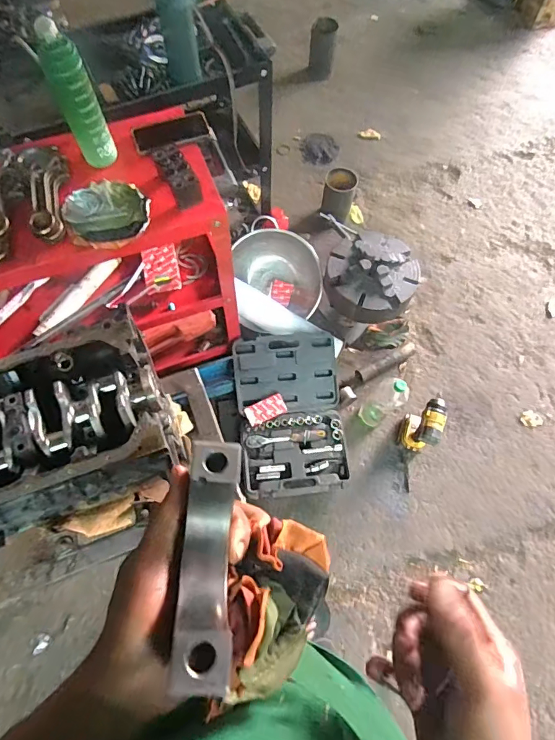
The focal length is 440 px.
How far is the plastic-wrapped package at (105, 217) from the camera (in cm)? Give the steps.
Edge pixels: (60, 212), (150, 212)
Physical span ≈ 17.9 cm
Span in the image = 150 − 60 = 90 px
Depth = focal length × physical span / span in the image = 440 × 17.9 / 90 = 87.5 cm
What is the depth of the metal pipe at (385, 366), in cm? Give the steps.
Edge pixels: (357, 379), (415, 347)
Physical span ≈ 23.4 cm
Span in the image = √((415 − 357)² + (379 − 347)²) = 66 px
Depth = focal length × physical span / span in the image = 440 × 23.4 / 66 = 156.0 cm
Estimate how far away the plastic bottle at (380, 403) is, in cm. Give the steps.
Edge pixels: (359, 420), (406, 382)
Physical span ≈ 18.3 cm
Span in the image = √((406 − 359)² + (420 − 382)²) = 60 px
Depth = focal length × physical span / span in the image = 440 × 18.3 / 60 = 134.2 cm
